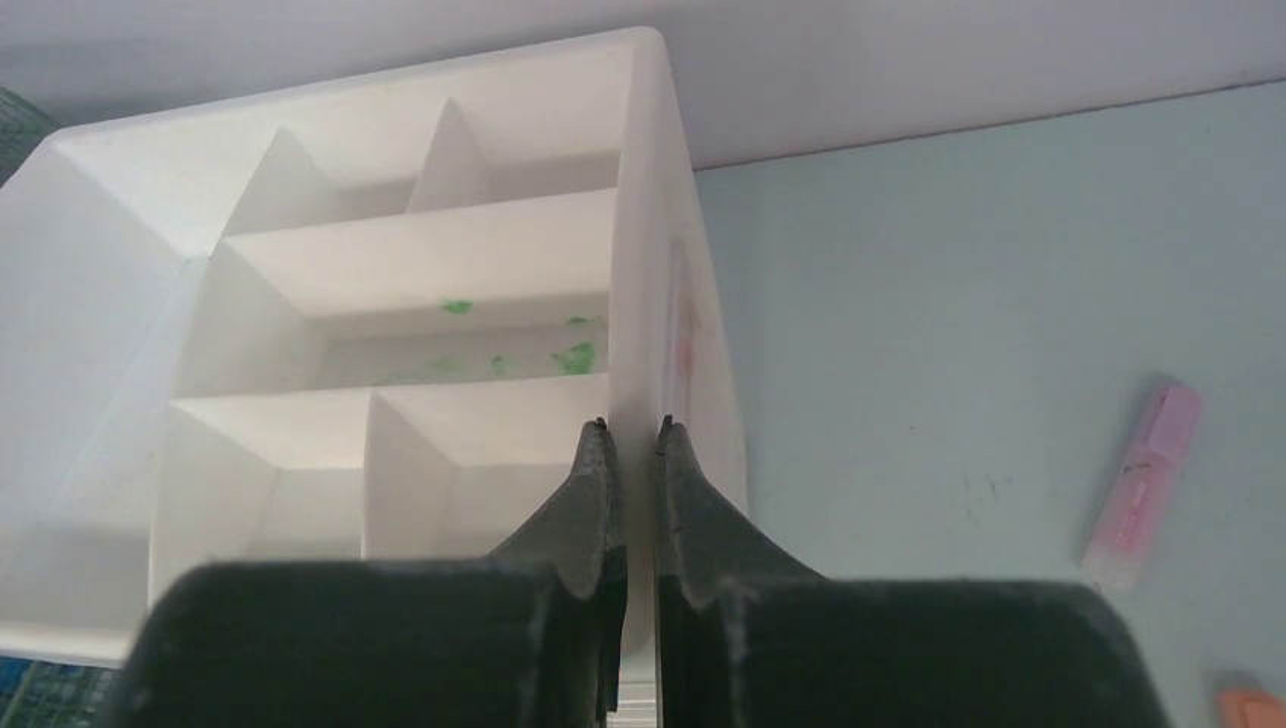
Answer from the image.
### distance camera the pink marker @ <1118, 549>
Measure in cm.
About 32.8 cm.

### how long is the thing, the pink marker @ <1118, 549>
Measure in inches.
Around 4.5 in long.

